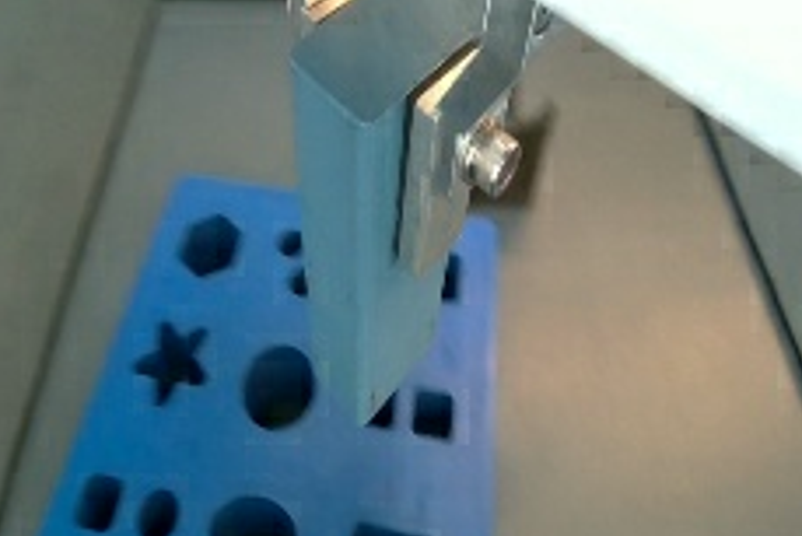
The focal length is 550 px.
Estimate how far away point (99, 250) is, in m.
0.431
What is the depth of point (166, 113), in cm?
50.4
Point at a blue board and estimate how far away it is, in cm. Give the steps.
Location: (215, 509)
Edges: (98, 388), (493, 482)
Size in pixels = sqrt((493 - 98)**2 + (482 - 388)**2) = 406 px
True size ~ 22.5 cm
Distance = focal length * true size / size in pixels = 550 * 22.5 / 406 = 30.5 cm
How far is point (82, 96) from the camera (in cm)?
46.9
